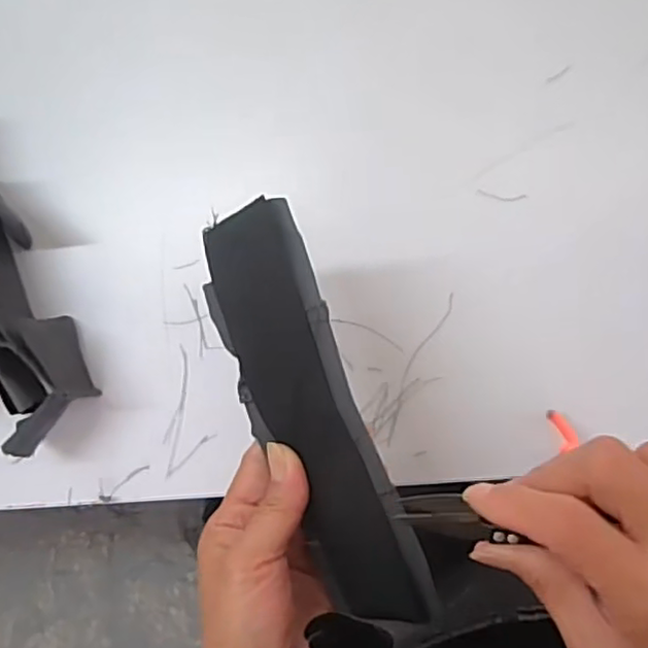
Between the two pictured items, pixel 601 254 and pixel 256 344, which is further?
pixel 601 254

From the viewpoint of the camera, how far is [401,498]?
0.258m

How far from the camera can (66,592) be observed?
48.96 inches

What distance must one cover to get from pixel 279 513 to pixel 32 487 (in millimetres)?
205

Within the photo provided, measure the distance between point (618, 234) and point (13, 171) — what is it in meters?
0.347

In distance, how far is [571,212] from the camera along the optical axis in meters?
0.355

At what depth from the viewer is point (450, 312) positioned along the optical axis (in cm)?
36.4

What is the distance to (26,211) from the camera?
1.308 ft

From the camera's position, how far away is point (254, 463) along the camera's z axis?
11.57 inches

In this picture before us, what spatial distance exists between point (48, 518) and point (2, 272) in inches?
39.47

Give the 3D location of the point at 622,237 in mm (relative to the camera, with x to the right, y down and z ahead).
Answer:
(153, -44, 349)

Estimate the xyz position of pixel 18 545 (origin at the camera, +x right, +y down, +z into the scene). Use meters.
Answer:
(-0.583, 0.422, 1.250)

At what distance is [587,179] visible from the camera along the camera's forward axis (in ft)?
1.169

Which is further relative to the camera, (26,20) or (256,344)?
(26,20)

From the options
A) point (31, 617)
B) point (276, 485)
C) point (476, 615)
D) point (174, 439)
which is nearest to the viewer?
point (276, 485)

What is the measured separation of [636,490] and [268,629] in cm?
14.0

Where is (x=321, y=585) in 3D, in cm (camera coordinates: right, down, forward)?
(-0.1, 11.5, 28.9)

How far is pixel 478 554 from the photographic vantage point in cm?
24.9

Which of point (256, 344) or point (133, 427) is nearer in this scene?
point (256, 344)

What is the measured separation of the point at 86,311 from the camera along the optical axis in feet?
1.289

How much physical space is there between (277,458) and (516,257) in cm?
17.4

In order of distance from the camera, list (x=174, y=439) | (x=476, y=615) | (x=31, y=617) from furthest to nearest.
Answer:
(x=31, y=617)
(x=174, y=439)
(x=476, y=615)

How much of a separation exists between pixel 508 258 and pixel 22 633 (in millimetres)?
1307
